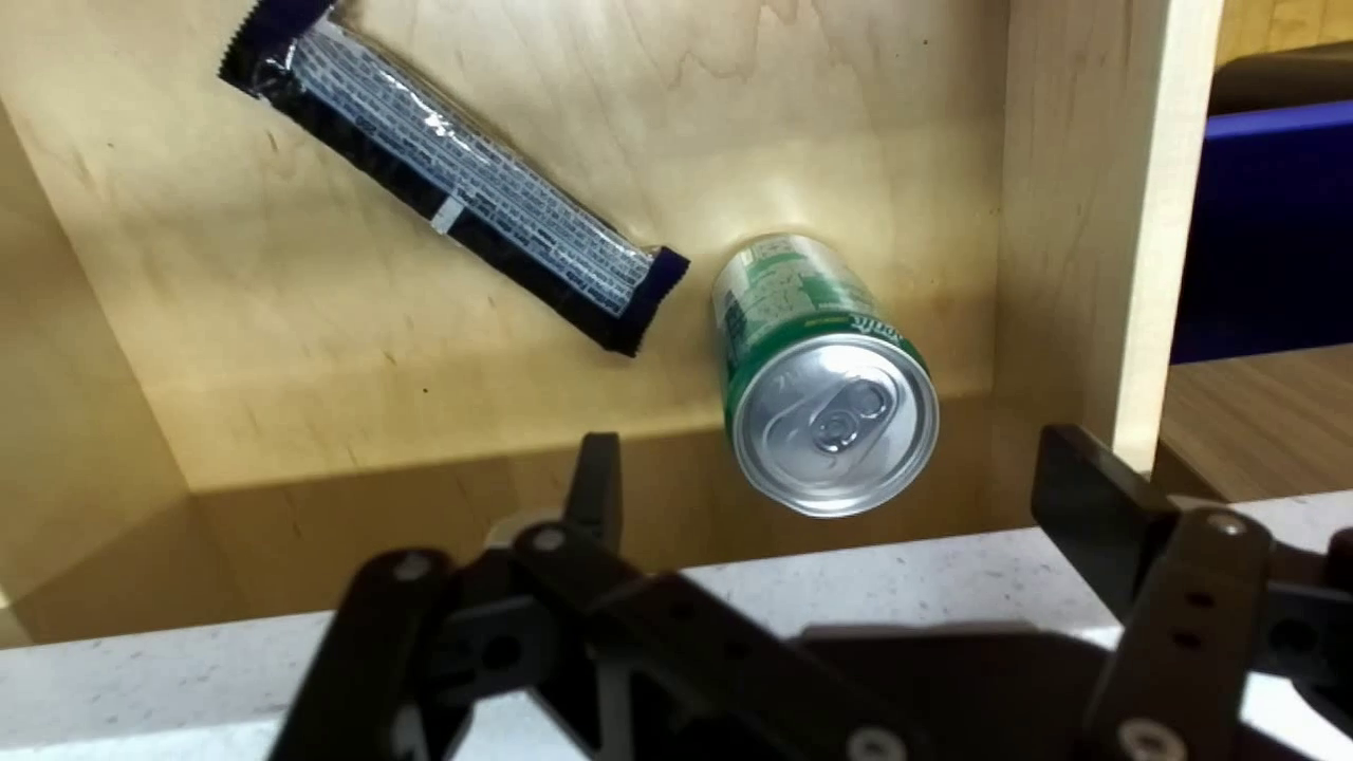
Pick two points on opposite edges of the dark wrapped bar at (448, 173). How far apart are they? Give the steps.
Physical span ≈ 3.5 cm
Endpoints: (420, 214), (480, 129)
Apparent span = √((480 − 420)² + (214 − 129)²) = 104 px
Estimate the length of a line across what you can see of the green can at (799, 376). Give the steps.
Physical span ≈ 5.2 cm
Endpoints: (724, 384), (925, 364)
Apparent span = √((925 − 724)² + (384 − 364)²) = 202 px
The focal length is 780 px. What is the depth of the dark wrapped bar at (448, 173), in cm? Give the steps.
Distance from the camera = focal length × physical span ÷ apparent span = 780 × 3.5 ÷ 104 = 26.2 cm
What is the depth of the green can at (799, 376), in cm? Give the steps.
Distance from the camera = focal length × physical span ÷ apparent span = 780 × 5.2 ÷ 202 = 20.1 cm
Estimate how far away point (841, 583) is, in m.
0.179
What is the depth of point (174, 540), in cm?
31.5
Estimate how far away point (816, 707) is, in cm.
7.5
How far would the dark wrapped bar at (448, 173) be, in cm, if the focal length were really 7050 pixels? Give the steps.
Distance from the camera = focal length × physical span ÷ apparent span = 7050 × 3.5 ÷ 104 = 237.3 cm
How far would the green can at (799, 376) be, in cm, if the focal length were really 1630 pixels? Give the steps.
Distance from the camera = focal length × physical span ÷ apparent span = 1630 × 5.2 ÷ 202 = 42.0 cm
